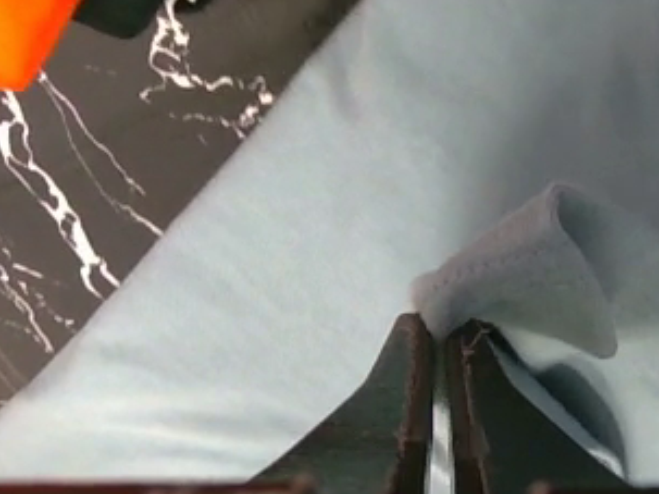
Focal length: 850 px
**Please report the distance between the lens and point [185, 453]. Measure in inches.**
13.5 inches

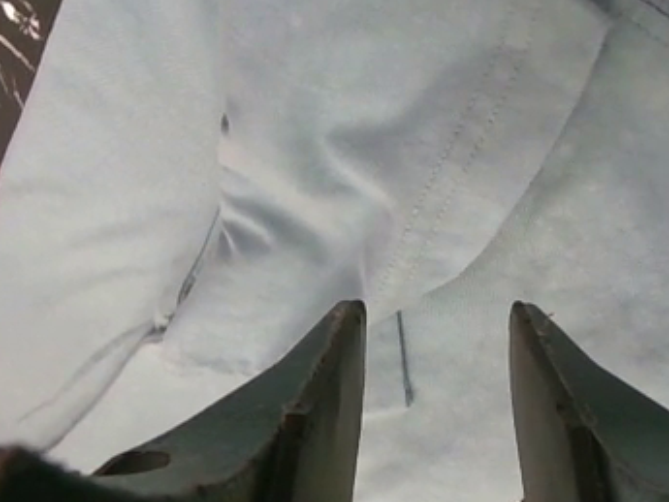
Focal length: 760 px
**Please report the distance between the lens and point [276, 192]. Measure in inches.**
10.0 inches

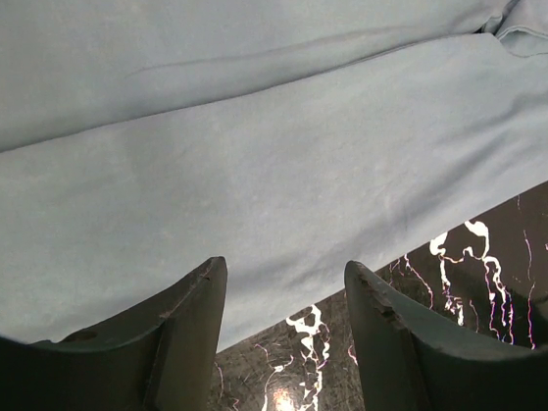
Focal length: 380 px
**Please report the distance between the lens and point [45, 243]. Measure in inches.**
7.9 inches

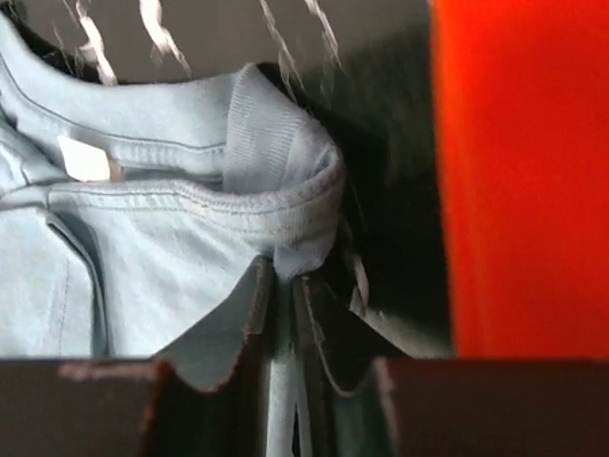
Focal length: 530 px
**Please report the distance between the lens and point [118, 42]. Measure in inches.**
6.7 inches

